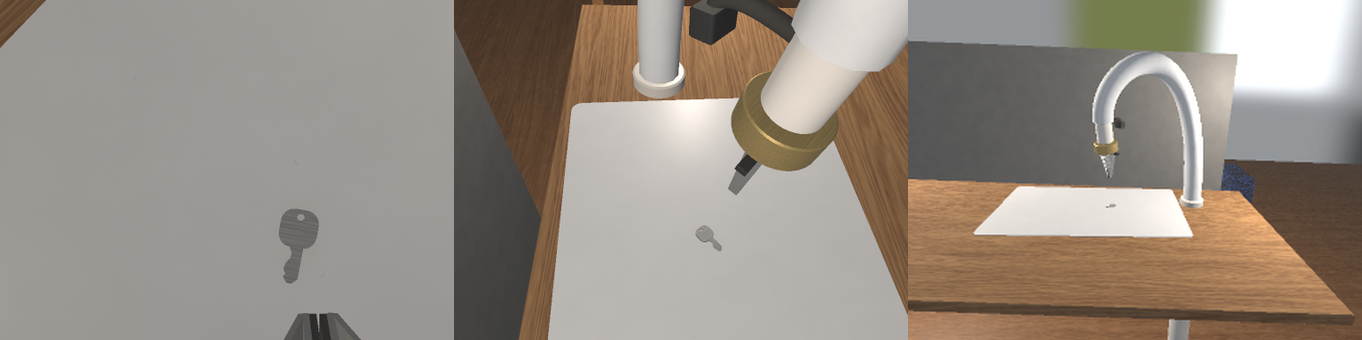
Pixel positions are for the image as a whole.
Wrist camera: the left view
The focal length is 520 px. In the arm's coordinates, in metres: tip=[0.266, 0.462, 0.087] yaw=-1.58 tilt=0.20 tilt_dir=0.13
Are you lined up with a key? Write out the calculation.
Key: pixel (297, 238)
Spot straight below the gripper: (310, 268)
Offset right in the image ≈ -0.007 m
Offset up in the image ≈ 0.017 m
Image right, in the arm's axes = (cos(yaw), sin(yaw)) = (cos(-1.58), sin(-1.58)) = (-0.009, -1.000)
Image up, in the arm's axes = (-sin(yaw), cos(yaw)) = (1.000, -0.009)
Move = offset right * image right + offset up * image up = -0.007 * (-0.009, -1.000) + 0.017 * (1.000, -0.009) = (0.017, 0.007) m
New position = tip + move = (0.266, 0.462) + (0.017, 0.007) = (0.283, 0.469) m
Distance to move = sqrt(0.017^2 + 0.007^2) = 0.018 m
Lined up (within 0.02 m)? 0.018 < 0.02, so yes
